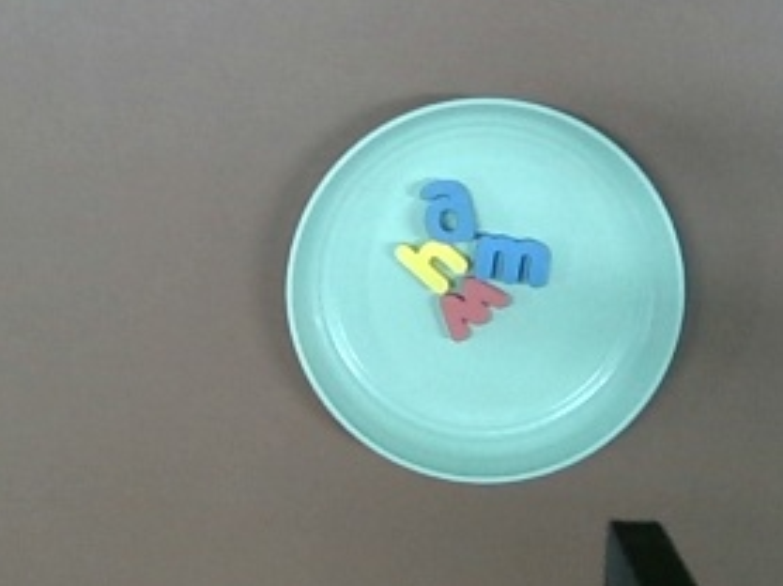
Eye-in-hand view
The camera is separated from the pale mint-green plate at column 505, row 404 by 58 cm.
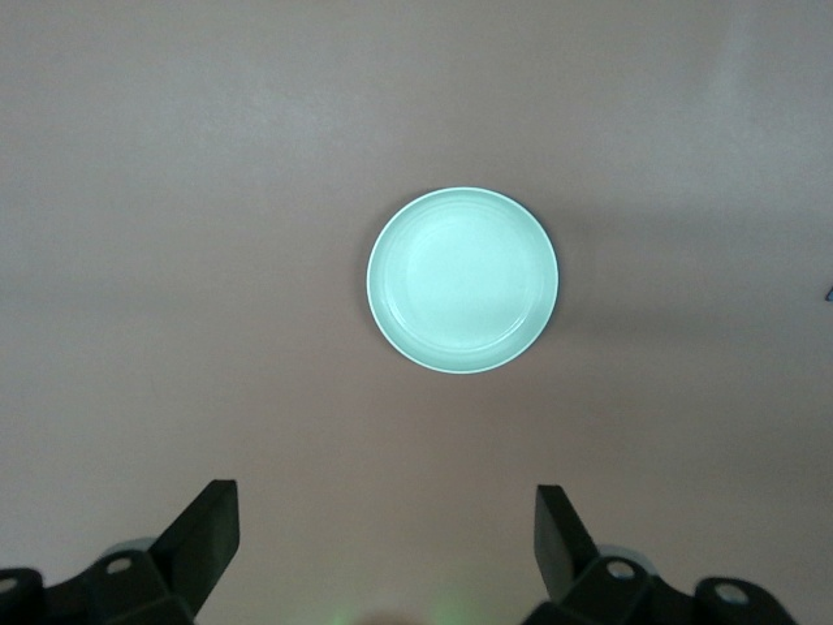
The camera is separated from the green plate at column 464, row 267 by 55 cm.
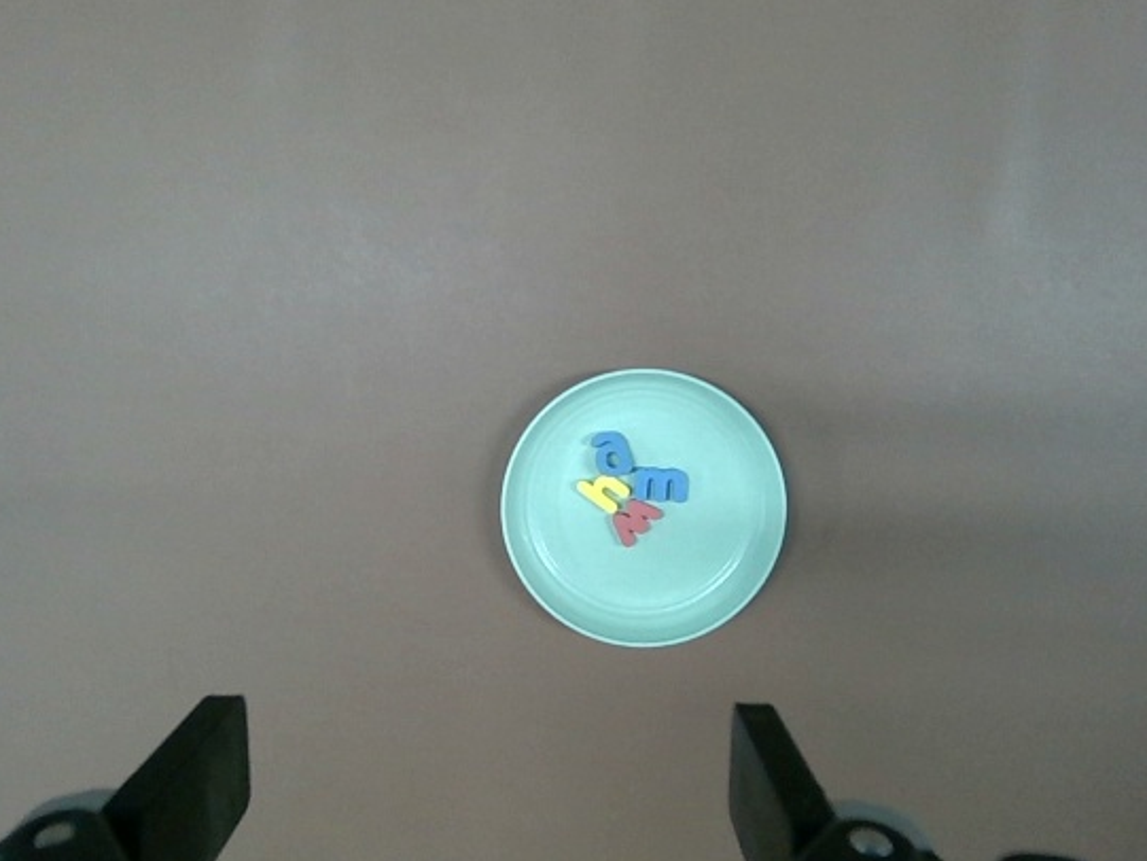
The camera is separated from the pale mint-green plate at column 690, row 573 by 60 cm.
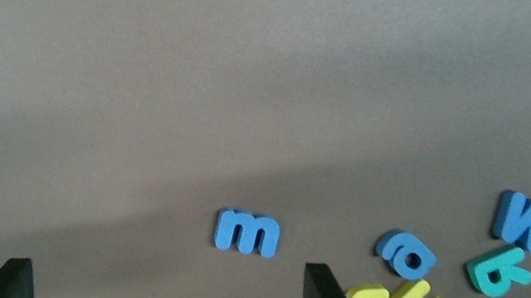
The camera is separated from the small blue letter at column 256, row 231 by 27 cm.
